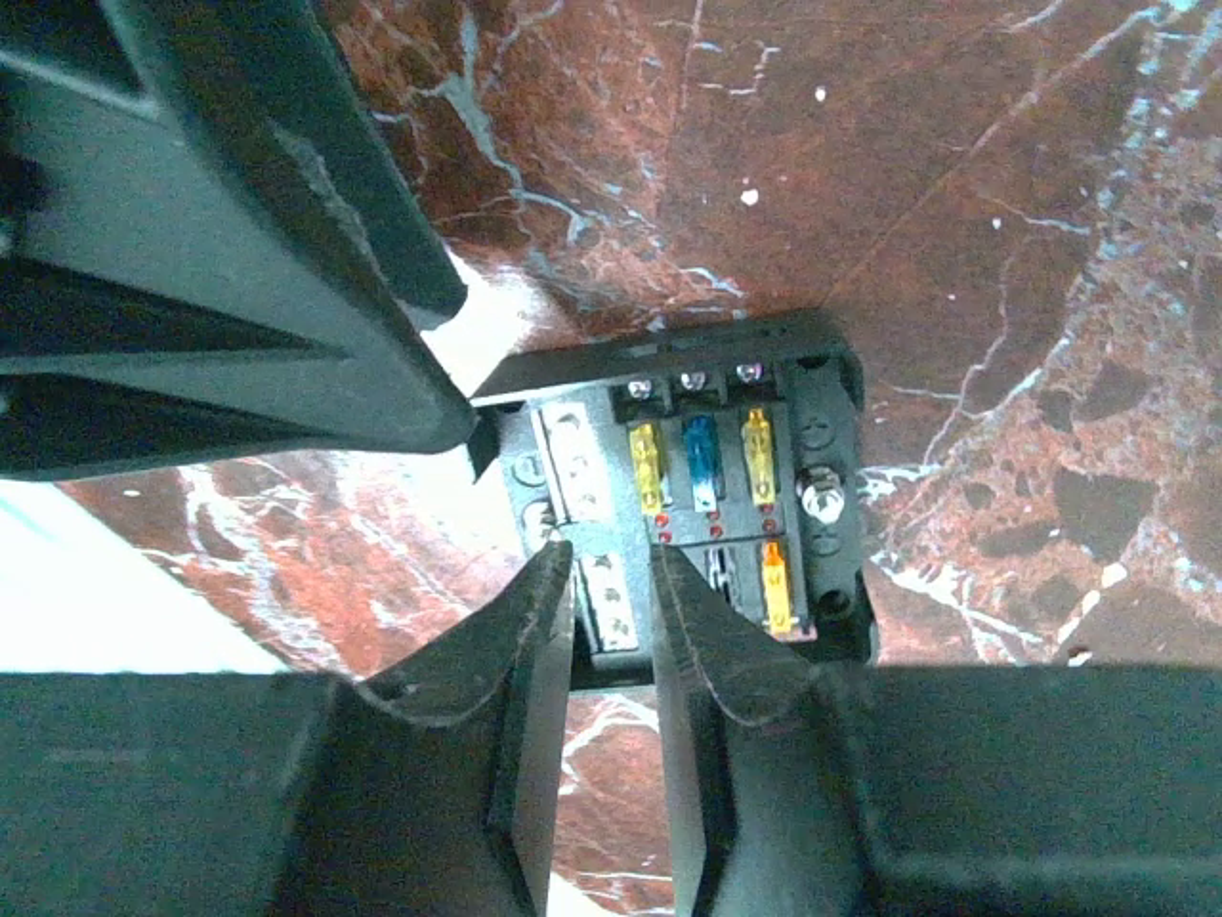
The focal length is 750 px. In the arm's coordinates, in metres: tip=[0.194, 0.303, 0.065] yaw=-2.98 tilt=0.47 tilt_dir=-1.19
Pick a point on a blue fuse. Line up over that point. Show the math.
Blue fuse: pixel (697, 430)
Spot straight below the gripper: (606, 490)
Gap right in the picture ≈ 0.020 m
Gap up in the picture ≈ 0.016 m
Picture right, in the arm's axes = (cos(yaw), sin(yaw)) = (cos(-2.98), sin(-2.98)) = (-0.987, -0.161)
Picture up, in the arm's axes = (-sin(yaw), cos(yaw)) = (0.161, -0.987)
Move = gap right * picture right + gap up * picture up = 0.020 * (-0.987, -0.161) + 0.016 * (0.161, -0.987) = (-0.017, -0.019) m
Goal = tip + move = (0.194, 0.303) + (-0.017, -0.019) = (0.177, 0.284) m
Length of the move = sqrt((-0.017)^2 + (-0.019)^2) = 0.025 m
Lined up before the move (within 0.02 m)? 0.025 >= 0.02, so no
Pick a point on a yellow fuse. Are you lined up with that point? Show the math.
Yellow fuse: pixel (757, 430)
Spot straight below the gripper: (606, 490)
Gap right in the picture ≈ 0.033 m
Gap up in the picture ≈ 0.017 m
Picture right, in the arm's axes = (cos(yaw), sin(yaw)) = (cos(-2.98), sin(-2.98)) = (-0.987, -0.161)
Picture up, in the arm's axes = (-sin(yaw), cos(yaw)) = (0.161, -0.987)
Move = gap right * picture right + gap up * picture up = 0.033 * (-0.987, -0.161) + 0.017 * (0.161, -0.987) = (-0.030, -0.022) m
Goal = tip + move = (0.194, 0.303) + (-0.030, -0.022) = (0.164, 0.281) m
Length of the move = sqrt((-0.030)^2 + (-0.022)^2) = 0.037 m
Lined up (within 0.02 m)? 0.037 >= 0.02, so no
